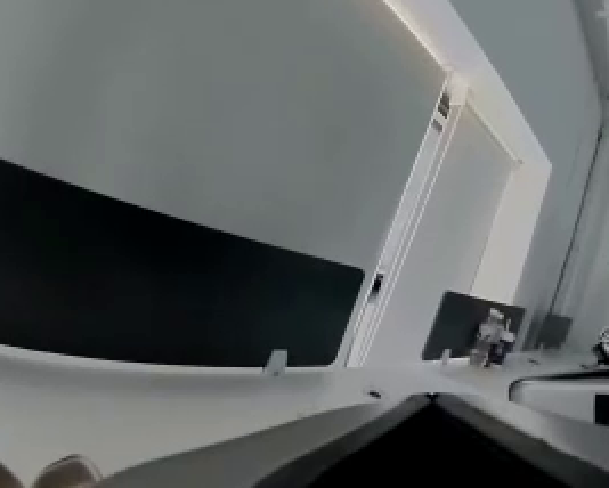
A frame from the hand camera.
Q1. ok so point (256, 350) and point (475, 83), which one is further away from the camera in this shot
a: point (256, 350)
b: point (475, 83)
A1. b

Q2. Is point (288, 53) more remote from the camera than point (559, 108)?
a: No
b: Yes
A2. a

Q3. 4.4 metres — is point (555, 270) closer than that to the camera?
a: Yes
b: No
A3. a

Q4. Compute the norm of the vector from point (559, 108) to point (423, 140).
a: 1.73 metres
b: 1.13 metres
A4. b

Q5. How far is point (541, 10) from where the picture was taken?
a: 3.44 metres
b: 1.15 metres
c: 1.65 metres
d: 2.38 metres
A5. b

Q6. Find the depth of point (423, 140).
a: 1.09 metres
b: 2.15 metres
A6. a

